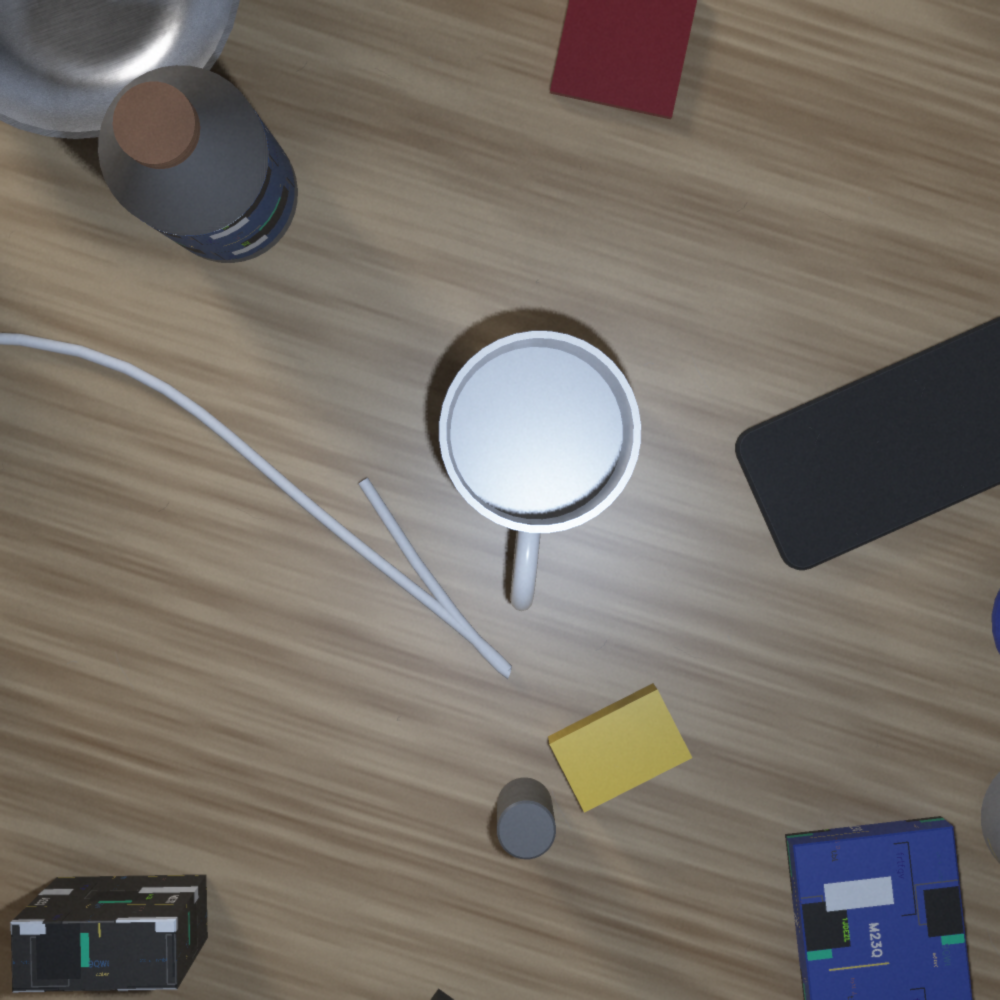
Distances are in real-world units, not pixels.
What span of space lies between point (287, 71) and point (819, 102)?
24.7cm

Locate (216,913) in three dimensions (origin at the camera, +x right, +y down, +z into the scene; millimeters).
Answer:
(-133, 194, 918)

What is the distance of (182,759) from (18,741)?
0.08m

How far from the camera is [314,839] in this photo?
0.92m

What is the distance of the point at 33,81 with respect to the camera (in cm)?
89.7

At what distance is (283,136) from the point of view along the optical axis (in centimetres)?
90.9

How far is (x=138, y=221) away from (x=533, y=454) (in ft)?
0.70

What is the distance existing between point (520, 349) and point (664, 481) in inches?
3.59

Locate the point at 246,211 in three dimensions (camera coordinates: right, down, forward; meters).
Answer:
(-0.103, -0.117, 0.794)

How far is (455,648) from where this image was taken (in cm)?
91.5

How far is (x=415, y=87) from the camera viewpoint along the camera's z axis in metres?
0.91

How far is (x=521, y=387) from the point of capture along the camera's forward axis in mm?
908

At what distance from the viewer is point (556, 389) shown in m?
0.91

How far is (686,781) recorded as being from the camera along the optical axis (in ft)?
3.01
